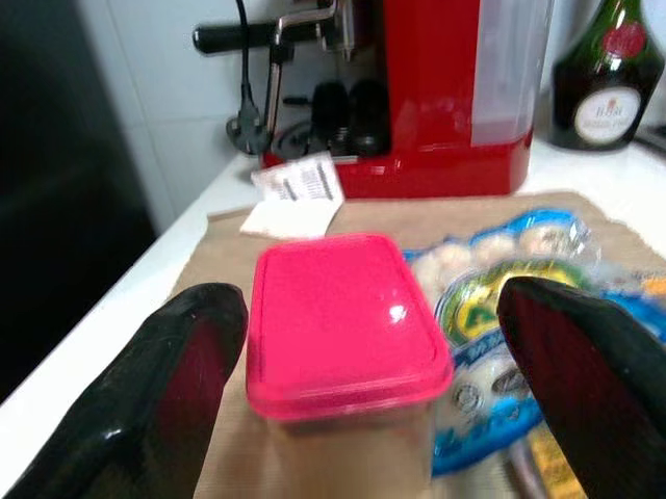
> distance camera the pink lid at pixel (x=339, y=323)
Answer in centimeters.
Somewhere near 13.5 centimeters.
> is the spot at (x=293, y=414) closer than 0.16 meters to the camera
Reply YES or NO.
YES
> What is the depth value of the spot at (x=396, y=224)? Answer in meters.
Somewhere near 0.340 meters.
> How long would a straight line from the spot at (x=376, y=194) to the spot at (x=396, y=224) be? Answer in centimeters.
Just about 4.7 centimeters.
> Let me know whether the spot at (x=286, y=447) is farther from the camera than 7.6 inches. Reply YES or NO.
NO
